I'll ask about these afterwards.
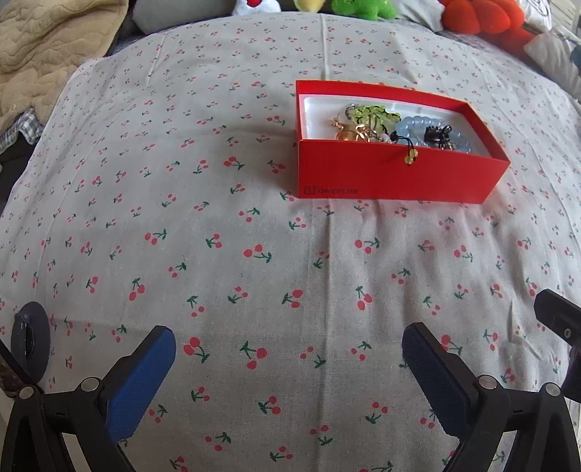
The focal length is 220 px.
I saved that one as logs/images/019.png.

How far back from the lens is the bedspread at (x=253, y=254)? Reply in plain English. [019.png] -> Estimated at 18.1 centimeters.
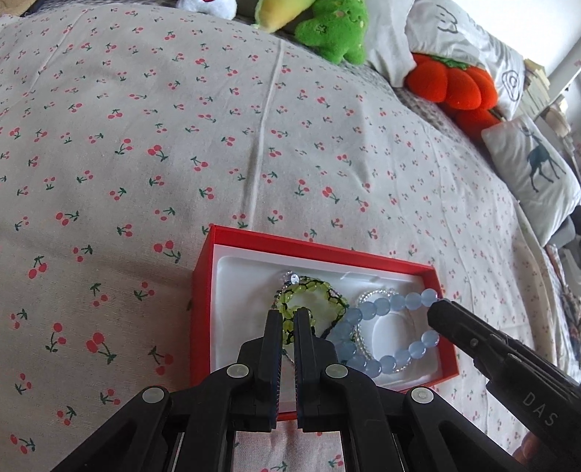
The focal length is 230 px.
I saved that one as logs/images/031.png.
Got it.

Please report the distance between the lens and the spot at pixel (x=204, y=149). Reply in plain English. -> I'd say 21.9 centimeters.
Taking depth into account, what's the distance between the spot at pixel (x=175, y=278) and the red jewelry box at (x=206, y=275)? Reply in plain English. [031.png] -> Best guess: 4.9 centimeters.
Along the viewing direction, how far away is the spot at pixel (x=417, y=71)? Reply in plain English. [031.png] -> I'd say 62.0 centimeters.
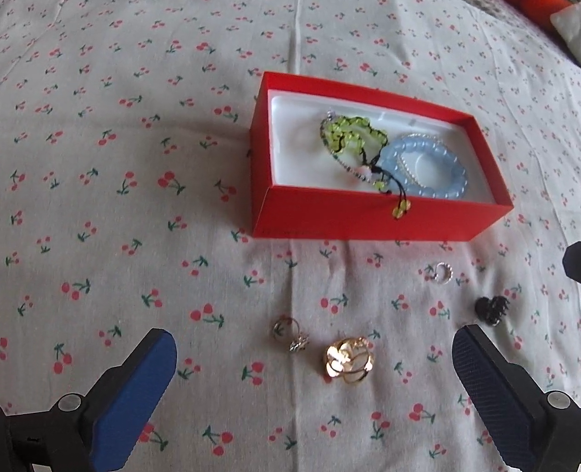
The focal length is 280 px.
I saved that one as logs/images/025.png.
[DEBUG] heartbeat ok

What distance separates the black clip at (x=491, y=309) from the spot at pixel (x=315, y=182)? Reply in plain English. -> Best guess: 16.1 centimeters.
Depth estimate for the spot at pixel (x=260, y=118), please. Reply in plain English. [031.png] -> The camera is 27.7 centimeters from the spot at pixel (x=260, y=118).
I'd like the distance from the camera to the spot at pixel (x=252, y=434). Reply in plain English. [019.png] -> 11.7 centimeters from the camera.
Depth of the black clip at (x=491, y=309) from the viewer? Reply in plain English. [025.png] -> Close to 21.6 centimeters.
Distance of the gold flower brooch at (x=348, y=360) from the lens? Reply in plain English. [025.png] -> Depth: 18.9 centimeters.
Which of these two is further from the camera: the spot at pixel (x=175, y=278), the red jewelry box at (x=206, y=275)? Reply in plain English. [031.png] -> The spot at pixel (x=175, y=278) lies farther out.
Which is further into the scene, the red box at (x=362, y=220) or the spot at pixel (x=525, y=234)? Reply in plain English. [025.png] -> The spot at pixel (x=525, y=234), by depth.
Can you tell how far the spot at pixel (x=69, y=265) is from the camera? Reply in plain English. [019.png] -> About 18.2 centimeters from the camera.
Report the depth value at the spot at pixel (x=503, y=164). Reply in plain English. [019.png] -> Somewhere near 16.3 centimeters.
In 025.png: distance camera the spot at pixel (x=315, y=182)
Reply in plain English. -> Approximately 19.7 centimeters.
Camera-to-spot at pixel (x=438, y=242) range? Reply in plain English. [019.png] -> Around 18.4 centimeters.
